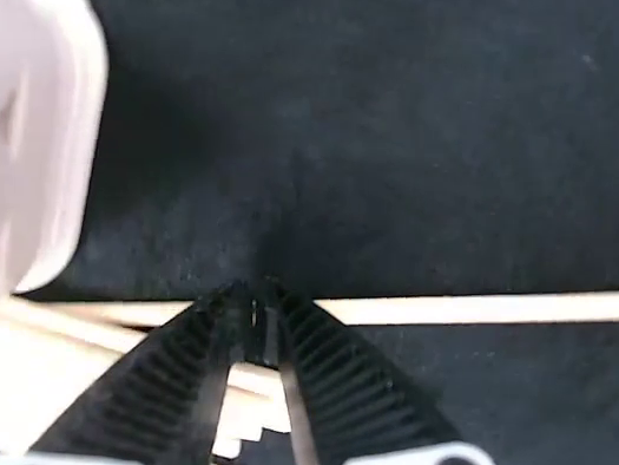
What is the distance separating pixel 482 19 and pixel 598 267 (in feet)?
0.195

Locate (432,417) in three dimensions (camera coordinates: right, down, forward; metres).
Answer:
(0.020, 0.031, 0.091)

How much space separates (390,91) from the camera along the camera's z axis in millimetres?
104

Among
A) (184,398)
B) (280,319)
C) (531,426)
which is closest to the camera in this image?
(184,398)

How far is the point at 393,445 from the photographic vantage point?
0.085m

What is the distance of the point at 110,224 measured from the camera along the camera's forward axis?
11.5 cm

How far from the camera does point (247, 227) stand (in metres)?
0.115

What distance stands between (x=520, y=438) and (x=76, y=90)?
0.132 meters

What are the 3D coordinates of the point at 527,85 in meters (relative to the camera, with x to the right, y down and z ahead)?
(0.042, -0.028, 0.104)

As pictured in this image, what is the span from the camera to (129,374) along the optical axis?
0.313 ft

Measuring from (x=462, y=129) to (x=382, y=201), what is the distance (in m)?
0.021

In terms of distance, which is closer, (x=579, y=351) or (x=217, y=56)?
(x=217, y=56)

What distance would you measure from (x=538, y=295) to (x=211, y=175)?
0.077 m

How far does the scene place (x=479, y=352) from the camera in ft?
0.420

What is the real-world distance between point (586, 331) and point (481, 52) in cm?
6.9

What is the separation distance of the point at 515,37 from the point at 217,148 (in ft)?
0.198

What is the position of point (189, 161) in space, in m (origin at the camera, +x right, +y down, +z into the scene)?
(-0.025, -0.015, 0.110)

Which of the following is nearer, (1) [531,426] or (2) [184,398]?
(2) [184,398]

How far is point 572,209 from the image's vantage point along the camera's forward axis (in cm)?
11.4

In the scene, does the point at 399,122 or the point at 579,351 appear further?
the point at 579,351

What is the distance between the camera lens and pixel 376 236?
0.381 ft

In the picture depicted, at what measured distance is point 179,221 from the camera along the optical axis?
0.376 ft

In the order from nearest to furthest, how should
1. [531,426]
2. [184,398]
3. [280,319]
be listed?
[184,398] → [280,319] → [531,426]
